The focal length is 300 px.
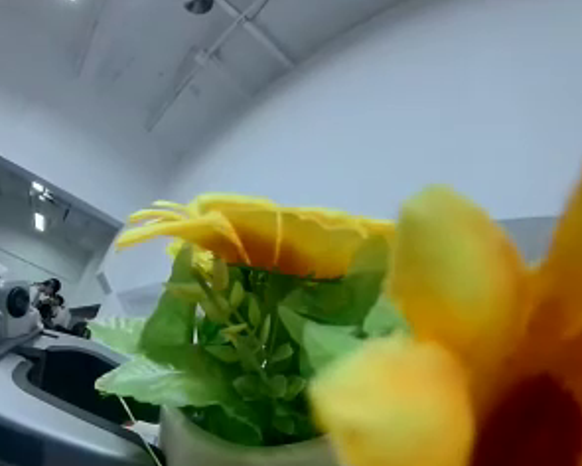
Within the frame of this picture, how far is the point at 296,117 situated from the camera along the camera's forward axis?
149.8 centimetres

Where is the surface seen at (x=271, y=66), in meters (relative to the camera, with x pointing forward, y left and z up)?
(2.258, 0.128, 1.258)

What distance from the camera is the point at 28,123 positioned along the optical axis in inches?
93.32

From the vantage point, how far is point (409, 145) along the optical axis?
0.813m

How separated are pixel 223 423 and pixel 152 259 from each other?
2119 millimetres

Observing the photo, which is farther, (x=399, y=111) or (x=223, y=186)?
(x=223, y=186)

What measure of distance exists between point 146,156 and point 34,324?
340.5cm

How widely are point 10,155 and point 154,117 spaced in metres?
1.447

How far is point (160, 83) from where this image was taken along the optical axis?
2.900 m

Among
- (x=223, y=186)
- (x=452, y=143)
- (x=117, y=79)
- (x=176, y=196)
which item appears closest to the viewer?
(x=452, y=143)

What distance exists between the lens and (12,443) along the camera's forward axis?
0.071 metres

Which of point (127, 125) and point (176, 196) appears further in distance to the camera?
point (127, 125)

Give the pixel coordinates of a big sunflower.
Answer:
(537, 447)

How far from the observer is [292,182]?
1.132m

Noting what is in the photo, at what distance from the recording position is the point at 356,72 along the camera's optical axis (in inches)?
53.61

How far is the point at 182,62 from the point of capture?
2.621 m

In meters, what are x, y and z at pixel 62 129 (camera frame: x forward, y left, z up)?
(2.596, 2.192, 1.184)

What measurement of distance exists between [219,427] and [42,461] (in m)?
0.082
